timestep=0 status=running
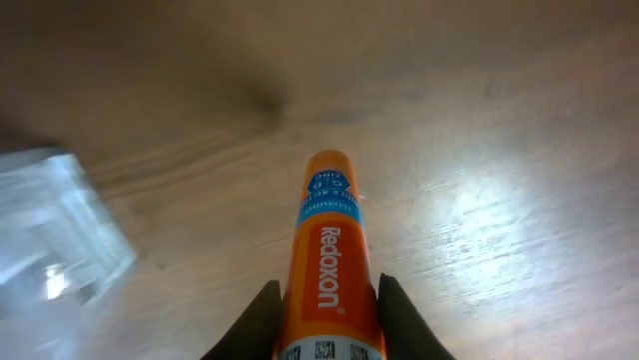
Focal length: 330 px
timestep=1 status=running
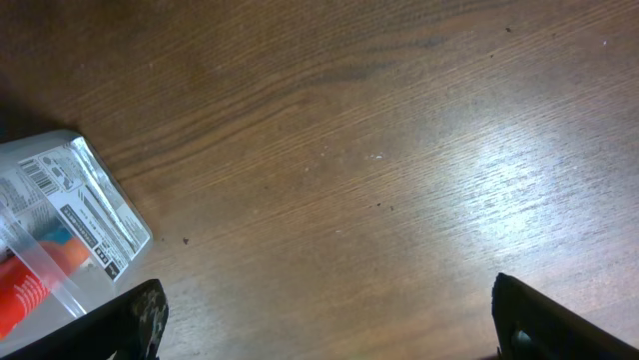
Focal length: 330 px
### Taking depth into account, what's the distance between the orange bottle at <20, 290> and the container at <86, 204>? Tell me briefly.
The distance is about 0.060 m.

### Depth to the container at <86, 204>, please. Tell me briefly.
0.209 m or so.

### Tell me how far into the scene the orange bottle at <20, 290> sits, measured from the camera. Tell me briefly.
Close to 0.165 m.

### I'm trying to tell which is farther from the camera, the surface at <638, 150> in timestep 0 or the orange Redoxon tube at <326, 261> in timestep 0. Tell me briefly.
The surface at <638, 150> in timestep 0 is further away.

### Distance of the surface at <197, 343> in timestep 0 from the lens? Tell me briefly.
Around 0.298 m.

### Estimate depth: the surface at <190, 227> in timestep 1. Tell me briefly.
That's 0.271 m.

